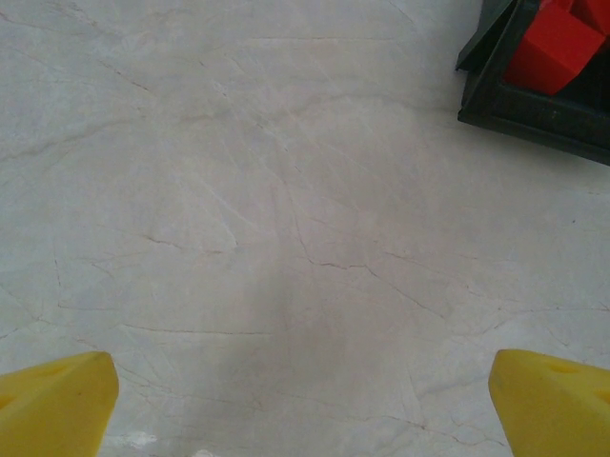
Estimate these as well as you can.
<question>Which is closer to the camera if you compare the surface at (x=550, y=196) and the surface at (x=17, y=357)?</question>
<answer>The surface at (x=17, y=357), it seems.</answer>
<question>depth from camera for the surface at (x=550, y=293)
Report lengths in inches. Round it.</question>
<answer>Maybe 10 inches.</answer>
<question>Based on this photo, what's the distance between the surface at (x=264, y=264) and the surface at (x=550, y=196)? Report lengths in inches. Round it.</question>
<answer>Roughly 8 inches in a straight line.</answer>
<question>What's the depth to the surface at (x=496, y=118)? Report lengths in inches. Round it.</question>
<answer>Approximately 9 inches.</answer>
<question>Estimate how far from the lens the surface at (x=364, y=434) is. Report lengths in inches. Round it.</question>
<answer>About 9 inches.</answer>
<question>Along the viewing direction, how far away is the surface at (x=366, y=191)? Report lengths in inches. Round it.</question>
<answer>Its depth is about 10 inches.</answer>
